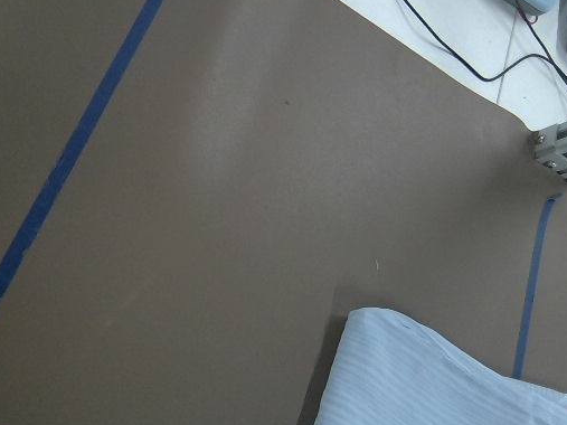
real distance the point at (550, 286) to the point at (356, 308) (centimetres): 22
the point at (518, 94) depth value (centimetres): 70
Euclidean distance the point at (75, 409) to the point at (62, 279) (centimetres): 8
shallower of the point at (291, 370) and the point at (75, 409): point at (75, 409)
